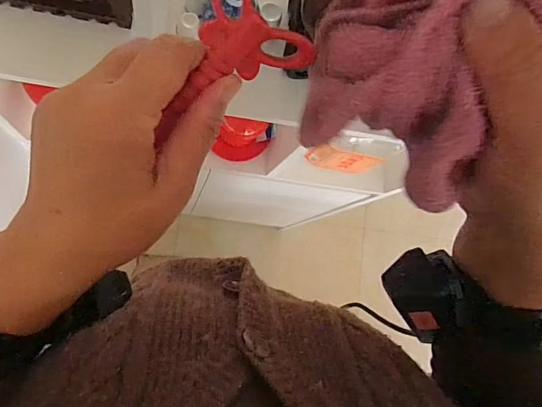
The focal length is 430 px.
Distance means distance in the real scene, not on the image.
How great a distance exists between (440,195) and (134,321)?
16.9cm

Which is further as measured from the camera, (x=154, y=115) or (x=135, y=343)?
(x=135, y=343)

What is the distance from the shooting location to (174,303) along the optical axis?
0.255 m

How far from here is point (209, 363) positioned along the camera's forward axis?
21.8cm

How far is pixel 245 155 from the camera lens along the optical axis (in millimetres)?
926

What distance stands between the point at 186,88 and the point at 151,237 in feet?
0.247

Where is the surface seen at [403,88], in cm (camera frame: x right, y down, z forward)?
(4.8, -4.3, 17.2)

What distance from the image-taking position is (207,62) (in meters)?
0.200

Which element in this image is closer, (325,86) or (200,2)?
(325,86)

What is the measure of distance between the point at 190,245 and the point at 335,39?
166.6 centimetres

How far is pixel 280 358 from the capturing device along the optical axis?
23.1cm

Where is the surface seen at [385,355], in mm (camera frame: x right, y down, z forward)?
(63, 88, 259)

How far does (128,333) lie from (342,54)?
0.577 ft

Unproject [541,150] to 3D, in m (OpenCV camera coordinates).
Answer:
(0.097, -0.019, 0.174)

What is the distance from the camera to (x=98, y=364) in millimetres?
206

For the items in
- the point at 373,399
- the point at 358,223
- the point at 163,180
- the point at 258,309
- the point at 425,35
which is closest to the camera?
the point at 425,35

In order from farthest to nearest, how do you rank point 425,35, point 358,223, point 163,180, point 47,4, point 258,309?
1. point 358,223
2. point 47,4
3. point 258,309
4. point 163,180
5. point 425,35

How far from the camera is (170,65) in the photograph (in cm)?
18.1

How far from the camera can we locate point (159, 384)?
7.88 inches

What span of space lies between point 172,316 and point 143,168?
0.098 m

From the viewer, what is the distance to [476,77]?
16.7 centimetres

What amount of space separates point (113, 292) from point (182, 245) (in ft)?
5.082

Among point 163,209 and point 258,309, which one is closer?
point 163,209
